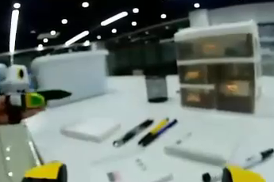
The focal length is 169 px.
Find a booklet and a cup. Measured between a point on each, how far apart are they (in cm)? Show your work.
Booklet: at (130, 178), depth ≈ 20.3 cm
Cup: at (156, 88), depth ≈ 60.7 cm
Offset across the image ≈ 13.4 cm
Depth offset = 60.7 − 20.3 = 40.4 cm
Distance = √(offset across the image² + depth offset²) = √(13.4² + 40.4²) = 42.6 cm
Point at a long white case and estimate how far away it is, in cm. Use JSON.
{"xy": [195, 152], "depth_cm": 24.3}
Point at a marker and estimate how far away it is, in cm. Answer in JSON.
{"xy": [253, 159], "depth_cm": 19.4}
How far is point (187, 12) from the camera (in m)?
5.278
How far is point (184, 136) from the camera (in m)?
0.304
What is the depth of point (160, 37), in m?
5.428
